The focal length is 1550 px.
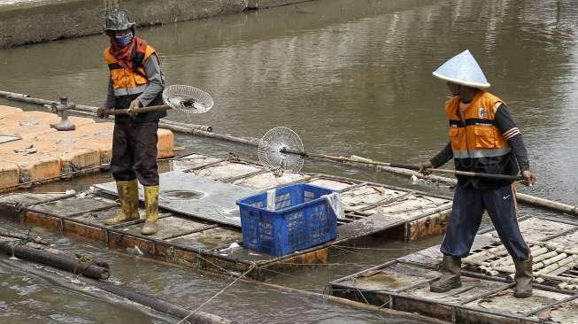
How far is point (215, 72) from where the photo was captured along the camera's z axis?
2498cm

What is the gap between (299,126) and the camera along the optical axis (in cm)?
1896

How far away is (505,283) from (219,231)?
10.0ft

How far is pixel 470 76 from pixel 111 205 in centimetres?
490

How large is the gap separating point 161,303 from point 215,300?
1.71 feet

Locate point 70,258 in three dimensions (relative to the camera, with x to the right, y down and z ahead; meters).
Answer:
(-1.68, 0.74, 11.90)

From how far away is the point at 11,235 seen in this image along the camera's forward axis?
12.9 meters

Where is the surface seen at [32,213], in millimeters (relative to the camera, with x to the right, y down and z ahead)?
(-2268, 457, 13658)

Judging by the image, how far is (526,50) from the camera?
87.8 feet

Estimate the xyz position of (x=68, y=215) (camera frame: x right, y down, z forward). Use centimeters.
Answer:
(-191, 46, 1340)

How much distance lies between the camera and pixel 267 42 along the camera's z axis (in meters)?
29.6

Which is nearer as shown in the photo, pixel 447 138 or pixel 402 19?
pixel 447 138

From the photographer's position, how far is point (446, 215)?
42.6 ft

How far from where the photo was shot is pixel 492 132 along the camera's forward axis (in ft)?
32.4

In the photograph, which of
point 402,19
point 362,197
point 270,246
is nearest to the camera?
point 270,246

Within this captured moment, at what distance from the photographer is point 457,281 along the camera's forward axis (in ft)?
34.1

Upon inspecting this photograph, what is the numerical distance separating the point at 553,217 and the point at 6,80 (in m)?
13.4

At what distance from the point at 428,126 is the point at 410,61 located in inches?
275

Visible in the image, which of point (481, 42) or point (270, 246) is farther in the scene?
point (481, 42)

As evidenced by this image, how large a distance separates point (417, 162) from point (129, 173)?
14.2 ft

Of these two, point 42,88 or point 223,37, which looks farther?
point 223,37

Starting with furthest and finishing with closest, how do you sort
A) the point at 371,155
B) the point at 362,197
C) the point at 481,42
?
the point at 481,42
the point at 371,155
the point at 362,197

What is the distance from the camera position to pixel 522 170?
31.9ft
